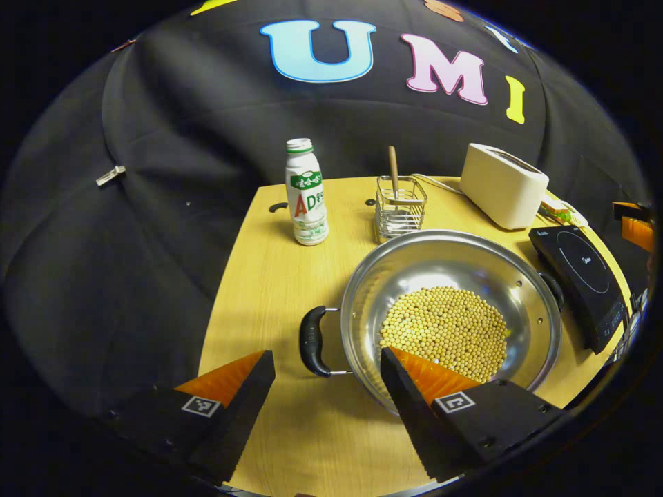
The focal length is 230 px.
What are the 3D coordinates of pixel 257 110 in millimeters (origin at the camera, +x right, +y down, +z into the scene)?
(-192, -426, 461)

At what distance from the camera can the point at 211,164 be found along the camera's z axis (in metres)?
0.535

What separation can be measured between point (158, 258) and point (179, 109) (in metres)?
0.506

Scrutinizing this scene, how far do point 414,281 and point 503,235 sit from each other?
0.305m

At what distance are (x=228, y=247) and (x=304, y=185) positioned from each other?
22.22 inches

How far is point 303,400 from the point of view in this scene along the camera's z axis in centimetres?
18.1

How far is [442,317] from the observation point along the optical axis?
0.804 feet

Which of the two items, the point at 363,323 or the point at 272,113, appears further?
the point at 272,113

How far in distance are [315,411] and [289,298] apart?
0.175m

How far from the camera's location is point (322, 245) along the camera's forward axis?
15.28 inches

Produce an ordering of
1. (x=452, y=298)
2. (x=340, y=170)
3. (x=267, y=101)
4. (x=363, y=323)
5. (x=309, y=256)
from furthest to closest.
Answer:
(x=340, y=170) → (x=267, y=101) → (x=309, y=256) → (x=452, y=298) → (x=363, y=323)

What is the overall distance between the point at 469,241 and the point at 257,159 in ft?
1.875

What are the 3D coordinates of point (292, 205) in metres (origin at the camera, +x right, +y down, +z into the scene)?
(-0.061, -0.077, 0.336)

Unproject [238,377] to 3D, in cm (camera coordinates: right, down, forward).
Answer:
(-5.0, 8.0, 9.3)

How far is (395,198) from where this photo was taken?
0.370m

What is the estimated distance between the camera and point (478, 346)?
0.666ft

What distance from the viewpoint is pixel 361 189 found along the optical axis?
1.875 feet

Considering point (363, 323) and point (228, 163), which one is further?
point (228, 163)

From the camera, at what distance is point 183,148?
18.34 inches

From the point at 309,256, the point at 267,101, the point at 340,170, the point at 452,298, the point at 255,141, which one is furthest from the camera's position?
the point at 340,170

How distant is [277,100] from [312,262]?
0.502m

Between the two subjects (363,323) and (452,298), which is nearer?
(363,323)

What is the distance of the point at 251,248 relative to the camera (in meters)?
0.385
